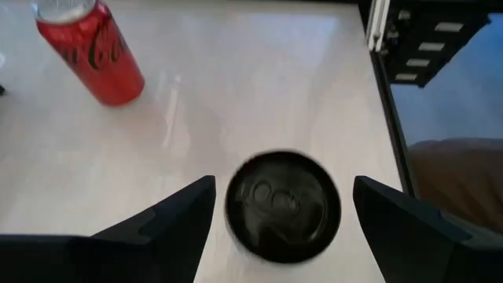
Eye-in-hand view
Could you estimate how far the red cola can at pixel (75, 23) is from the fingertips of the gripper in m? Number only.

0.239

